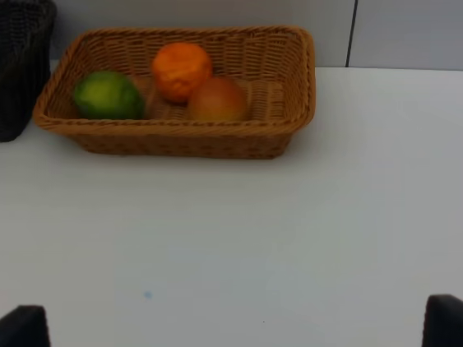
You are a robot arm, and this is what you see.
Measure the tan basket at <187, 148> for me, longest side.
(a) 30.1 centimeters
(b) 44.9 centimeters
(a)
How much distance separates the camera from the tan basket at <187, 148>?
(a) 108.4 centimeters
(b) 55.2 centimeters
(b)
